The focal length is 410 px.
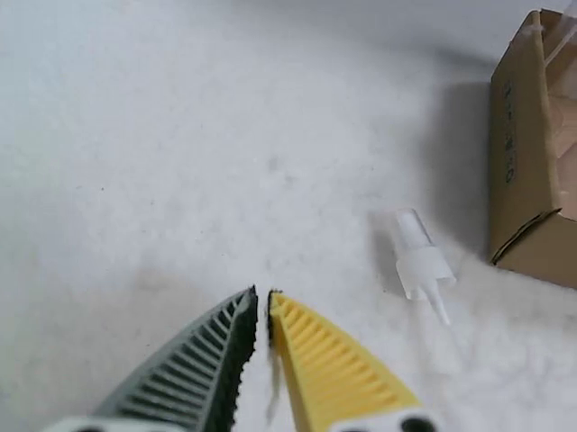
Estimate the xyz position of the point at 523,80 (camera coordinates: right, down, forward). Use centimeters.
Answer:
(12.7, -7.4, 22.2)

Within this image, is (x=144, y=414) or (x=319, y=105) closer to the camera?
(x=144, y=414)

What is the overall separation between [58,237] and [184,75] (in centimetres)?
12.6

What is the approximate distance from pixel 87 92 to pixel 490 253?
24.2cm

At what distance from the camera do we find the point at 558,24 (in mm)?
227

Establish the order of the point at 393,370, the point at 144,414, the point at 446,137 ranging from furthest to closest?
the point at 446,137, the point at 393,370, the point at 144,414

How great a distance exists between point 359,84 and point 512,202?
4.96 inches

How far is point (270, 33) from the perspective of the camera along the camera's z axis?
28.7 centimetres

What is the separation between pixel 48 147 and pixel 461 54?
0.279 meters

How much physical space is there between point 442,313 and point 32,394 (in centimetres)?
17.4

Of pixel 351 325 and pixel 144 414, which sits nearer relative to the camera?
pixel 144 414

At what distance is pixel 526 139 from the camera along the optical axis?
199 mm

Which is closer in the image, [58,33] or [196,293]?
[196,293]

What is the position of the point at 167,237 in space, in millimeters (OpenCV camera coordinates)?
(-59, 10, 196)

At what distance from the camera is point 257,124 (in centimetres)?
24.1

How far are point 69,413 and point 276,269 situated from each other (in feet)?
0.325

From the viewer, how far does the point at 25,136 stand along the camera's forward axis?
0.218 m

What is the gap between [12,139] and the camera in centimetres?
21.6

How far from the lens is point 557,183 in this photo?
0.546ft

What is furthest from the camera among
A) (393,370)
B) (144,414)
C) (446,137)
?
(446,137)

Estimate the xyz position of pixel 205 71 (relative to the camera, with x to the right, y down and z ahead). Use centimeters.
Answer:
(-5.4, -9.3, 26.0)

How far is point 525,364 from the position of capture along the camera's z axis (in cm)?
18.3

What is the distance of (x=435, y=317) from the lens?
190 mm
